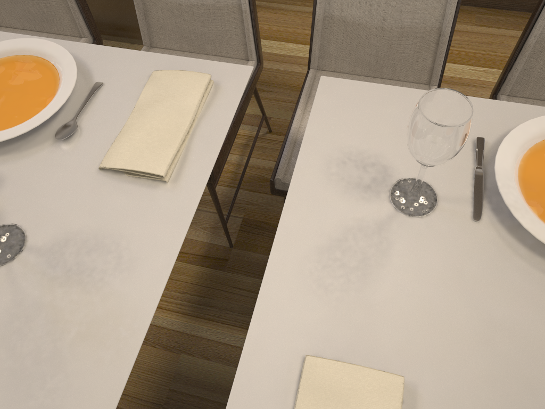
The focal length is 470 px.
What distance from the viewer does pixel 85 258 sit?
80 centimetres

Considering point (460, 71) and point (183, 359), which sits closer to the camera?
point (183, 359)

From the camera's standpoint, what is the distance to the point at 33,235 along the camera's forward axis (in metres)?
0.83

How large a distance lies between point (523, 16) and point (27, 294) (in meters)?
2.40

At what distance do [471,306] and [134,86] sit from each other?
0.79 metres

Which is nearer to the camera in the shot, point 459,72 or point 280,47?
point 459,72

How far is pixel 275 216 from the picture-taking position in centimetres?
171

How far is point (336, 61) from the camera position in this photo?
1431mm

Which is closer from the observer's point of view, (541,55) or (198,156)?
(198,156)

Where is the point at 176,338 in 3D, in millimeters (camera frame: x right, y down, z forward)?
(-300, 482, 1479)

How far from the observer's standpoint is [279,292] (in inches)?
29.5

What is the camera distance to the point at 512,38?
2184 mm

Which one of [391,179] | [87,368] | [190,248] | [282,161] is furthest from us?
[190,248]

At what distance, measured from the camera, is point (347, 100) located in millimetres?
977

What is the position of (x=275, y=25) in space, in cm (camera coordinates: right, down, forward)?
(2, -78, 232)

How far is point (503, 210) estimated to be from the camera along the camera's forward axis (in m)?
0.81

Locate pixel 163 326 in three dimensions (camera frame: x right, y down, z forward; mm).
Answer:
(-348, 452, 1502)

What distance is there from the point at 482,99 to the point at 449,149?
1.21 ft

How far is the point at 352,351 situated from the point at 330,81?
0.56 meters

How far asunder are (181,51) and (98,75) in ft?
1.77

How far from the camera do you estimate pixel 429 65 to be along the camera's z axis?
1.36m

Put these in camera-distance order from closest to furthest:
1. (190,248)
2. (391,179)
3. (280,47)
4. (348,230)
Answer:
1. (348,230)
2. (391,179)
3. (190,248)
4. (280,47)

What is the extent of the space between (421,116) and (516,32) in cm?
192
